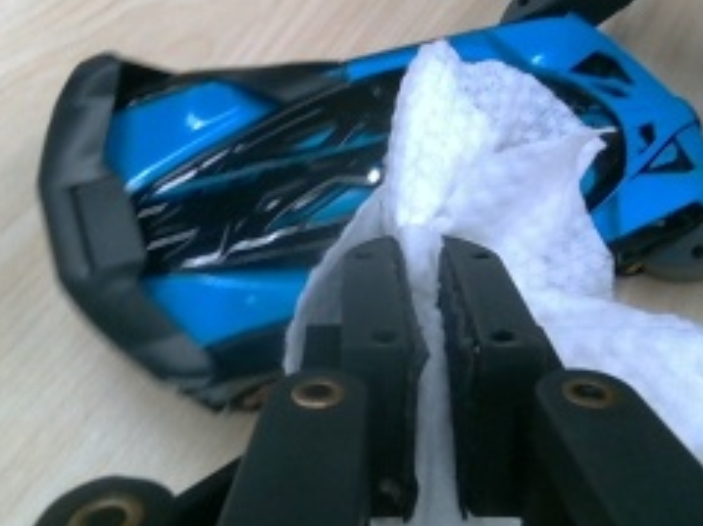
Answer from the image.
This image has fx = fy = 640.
Operator: Which sits closer to the camera, the spot at pixel (645, 274) or the white wipe at (498, 177), in this frame?
Robot: The white wipe at (498, 177)
Operator: Could you estimate how far the spot at pixel (4, 430) is from the camera?
Robot: ~11.8 centimetres
Operator: The spot at pixel (207, 33) and the spot at pixel (116, 383): which one is nearer to the camera?
Robot: The spot at pixel (116, 383)
Operator: i need the depth for the spot at pixel (48, 468)
Robot: ~11.7 centimetres
Operator: Where along the depth axis is the spot at pixel (83, 101), counting from the camera?
Robot: ~11.3 centimetres
Operator: What's the camera's distance to the spot at pixel (392, 459)?
Robot: ~7.1 centimetres
Operator: What's the length of the vector from the spot at pixel (392, 459) to the white wipe at (498, 177)?
Robot: ~5.0 centimetres
